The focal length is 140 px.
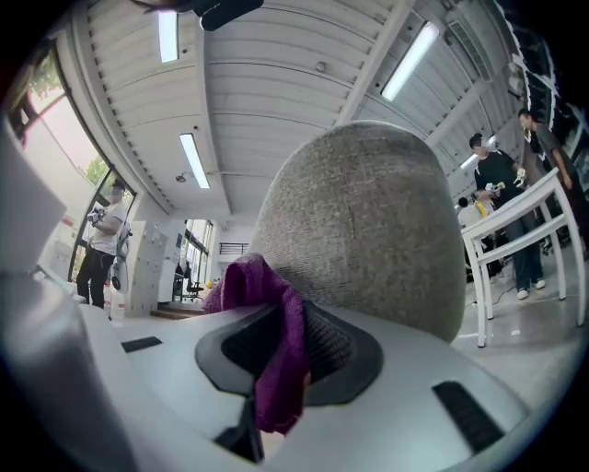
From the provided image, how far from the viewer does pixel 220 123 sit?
1711 millimetres

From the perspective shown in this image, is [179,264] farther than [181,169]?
Yes

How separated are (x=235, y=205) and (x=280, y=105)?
2861mm

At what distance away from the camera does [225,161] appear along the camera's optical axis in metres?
2.435

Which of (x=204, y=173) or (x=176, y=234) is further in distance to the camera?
(x=176, y=234)

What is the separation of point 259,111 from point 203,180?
163.2cm

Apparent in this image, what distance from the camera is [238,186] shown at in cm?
314.1

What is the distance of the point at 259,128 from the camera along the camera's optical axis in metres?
1.911

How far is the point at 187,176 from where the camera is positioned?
99.96 inches

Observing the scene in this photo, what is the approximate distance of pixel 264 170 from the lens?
2.776m

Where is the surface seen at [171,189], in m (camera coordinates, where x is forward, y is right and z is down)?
(2.802, -3.151, -1.156)

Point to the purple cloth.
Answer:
(290, 360)

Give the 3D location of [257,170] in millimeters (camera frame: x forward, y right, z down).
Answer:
(2749, -785, -1364)

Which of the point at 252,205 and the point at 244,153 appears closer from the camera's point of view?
the point at 244,153

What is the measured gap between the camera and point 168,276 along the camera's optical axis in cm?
283.6

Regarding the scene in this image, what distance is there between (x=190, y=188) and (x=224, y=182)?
929 millimetres

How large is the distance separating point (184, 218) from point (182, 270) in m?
1.913

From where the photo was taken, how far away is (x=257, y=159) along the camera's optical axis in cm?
250.6
